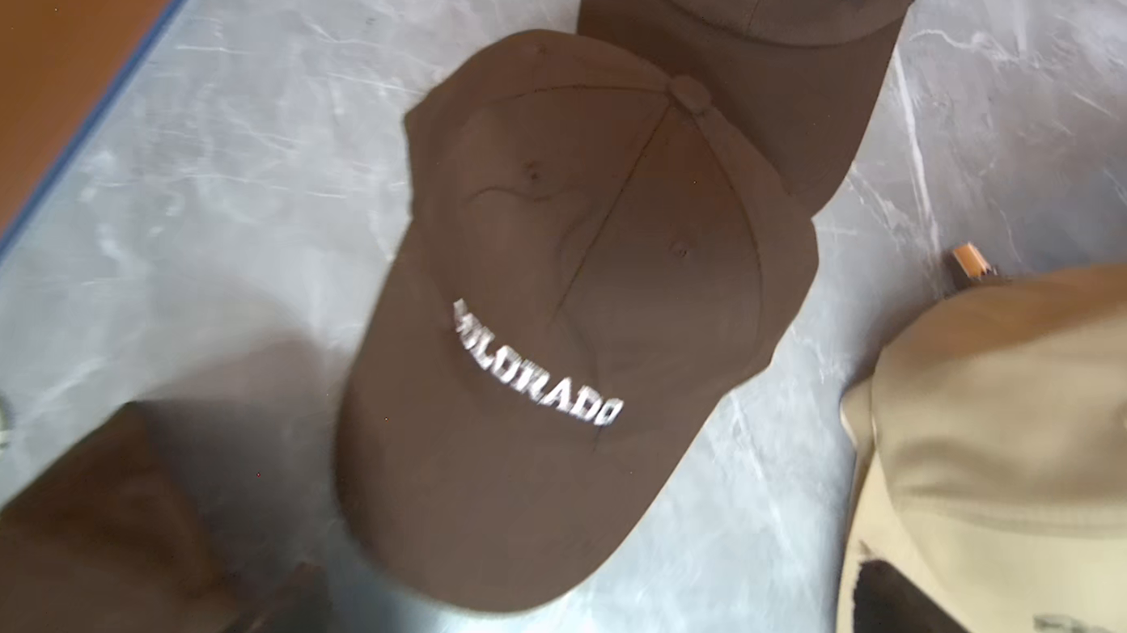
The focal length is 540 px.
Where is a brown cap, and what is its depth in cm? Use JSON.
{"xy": [603, 268], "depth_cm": 17.6}
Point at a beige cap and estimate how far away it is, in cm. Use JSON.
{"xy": [1126, 427], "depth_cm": 17.5}
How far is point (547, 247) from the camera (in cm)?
17.7
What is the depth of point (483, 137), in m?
0.190
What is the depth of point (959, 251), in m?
0.280
